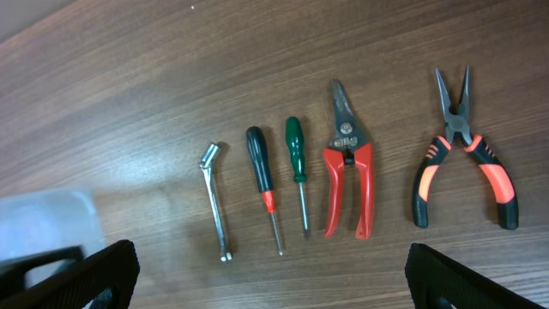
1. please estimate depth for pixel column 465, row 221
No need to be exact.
11 inches
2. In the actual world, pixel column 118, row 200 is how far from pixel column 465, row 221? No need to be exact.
17 inches
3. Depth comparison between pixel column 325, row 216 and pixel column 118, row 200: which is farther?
pixel column 118, row 200
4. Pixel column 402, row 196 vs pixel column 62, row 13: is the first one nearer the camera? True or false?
true
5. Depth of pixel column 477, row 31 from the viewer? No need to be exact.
11 inches
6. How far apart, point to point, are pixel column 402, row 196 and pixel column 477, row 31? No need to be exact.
7 inches
